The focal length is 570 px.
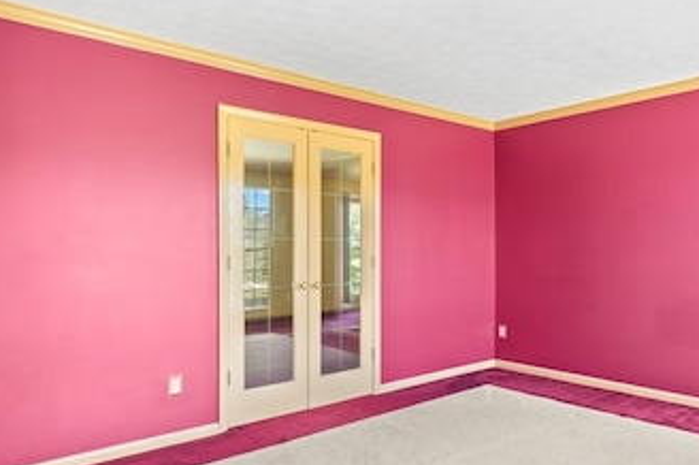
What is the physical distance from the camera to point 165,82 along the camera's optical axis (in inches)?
153

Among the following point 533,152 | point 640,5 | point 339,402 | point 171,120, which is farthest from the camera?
point 533,152

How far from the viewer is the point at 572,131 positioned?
5221mm

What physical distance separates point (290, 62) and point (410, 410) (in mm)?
2801

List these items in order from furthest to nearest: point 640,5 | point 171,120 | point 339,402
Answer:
point 339,402, point 171,120, point 640,5

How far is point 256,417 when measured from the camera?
4253 millimetres

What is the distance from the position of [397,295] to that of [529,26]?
265 cm

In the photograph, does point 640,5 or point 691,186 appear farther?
point 691,186

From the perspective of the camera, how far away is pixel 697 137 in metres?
4.33

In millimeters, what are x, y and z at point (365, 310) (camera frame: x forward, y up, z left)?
(4953, -685, -165)

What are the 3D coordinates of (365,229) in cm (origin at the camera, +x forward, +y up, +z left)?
(498, 2, -17)

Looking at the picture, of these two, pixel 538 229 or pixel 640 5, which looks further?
pixel 538 229

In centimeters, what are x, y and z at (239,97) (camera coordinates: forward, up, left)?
(422, 98, 77)

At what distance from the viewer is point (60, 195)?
11.5 feet

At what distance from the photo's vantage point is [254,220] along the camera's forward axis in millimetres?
4317

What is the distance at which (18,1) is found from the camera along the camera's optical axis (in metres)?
3.30

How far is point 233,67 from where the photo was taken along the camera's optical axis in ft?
13.7

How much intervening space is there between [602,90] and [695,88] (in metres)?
0.72

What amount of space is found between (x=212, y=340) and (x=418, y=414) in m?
1.64

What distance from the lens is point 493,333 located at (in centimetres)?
598

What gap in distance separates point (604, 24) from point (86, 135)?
3.21 meters

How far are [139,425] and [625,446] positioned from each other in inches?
123

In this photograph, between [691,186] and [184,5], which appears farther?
[691,186]
